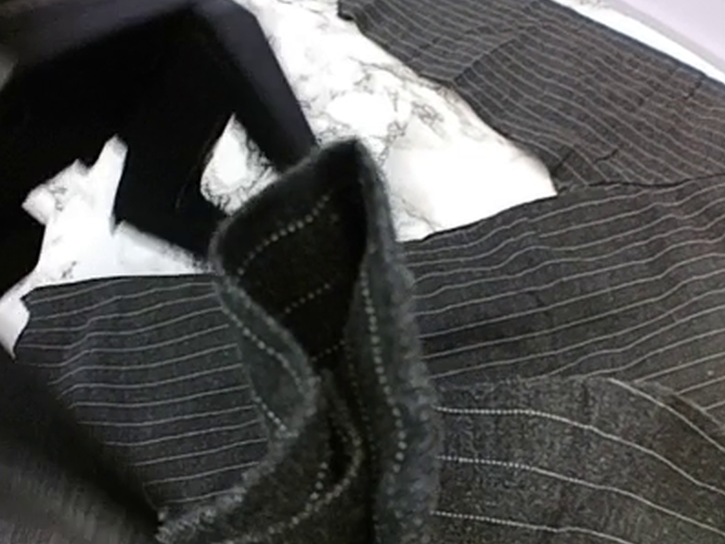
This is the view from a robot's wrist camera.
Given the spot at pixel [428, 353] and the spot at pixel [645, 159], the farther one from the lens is the spot at pixel [645, 159].
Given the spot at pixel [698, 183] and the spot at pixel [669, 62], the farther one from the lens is the spot at pixel [669, 62].
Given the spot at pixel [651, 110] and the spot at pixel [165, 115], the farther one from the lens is the spot at pixel [651, 110].
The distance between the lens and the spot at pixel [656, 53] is 43.3cm.
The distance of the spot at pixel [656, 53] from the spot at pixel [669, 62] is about 1.3cm.
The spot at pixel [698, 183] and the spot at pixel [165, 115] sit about 33.2cm from each other.
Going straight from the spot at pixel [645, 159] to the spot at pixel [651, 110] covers 5.4cm.
